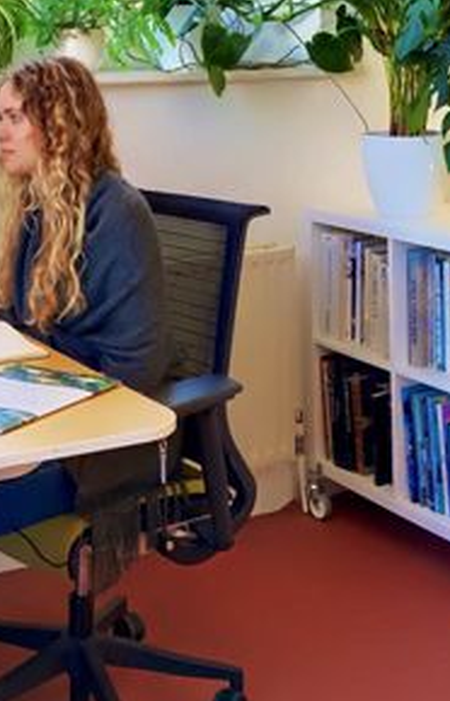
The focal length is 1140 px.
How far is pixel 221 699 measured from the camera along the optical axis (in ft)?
7.37

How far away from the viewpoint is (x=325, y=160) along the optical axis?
3252 mm

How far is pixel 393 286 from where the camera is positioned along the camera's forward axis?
9.51 feet

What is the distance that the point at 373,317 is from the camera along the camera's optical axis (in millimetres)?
3020

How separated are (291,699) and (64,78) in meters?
1.28

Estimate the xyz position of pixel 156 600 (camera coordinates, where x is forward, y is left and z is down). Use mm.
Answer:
(2735, 160, 563)

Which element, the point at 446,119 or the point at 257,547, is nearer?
the point at 446,119

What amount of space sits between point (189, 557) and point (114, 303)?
482mm

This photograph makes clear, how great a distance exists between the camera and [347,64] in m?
2.99

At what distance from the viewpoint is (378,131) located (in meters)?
3.17

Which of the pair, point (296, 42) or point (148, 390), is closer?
point (148, 390)

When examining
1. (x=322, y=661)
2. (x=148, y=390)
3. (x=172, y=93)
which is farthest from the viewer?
(x=172, y=93)

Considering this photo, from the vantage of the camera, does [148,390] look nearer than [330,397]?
Yes

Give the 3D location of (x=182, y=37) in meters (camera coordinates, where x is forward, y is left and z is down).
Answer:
(3.01, 0.11, -0.85)

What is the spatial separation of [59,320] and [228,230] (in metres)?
0.36

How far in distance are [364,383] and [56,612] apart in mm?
997

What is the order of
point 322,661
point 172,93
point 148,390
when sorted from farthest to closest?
point 172,93
point 322,661
point 148,390

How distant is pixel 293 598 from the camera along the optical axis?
9.08ft

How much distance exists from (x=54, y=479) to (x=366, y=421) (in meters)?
1.32

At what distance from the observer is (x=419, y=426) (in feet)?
9.59

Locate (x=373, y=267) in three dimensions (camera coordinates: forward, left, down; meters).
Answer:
(2.99, -0.39, -0.22)

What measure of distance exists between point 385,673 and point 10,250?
114 cm

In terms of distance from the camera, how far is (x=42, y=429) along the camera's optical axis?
1.52m
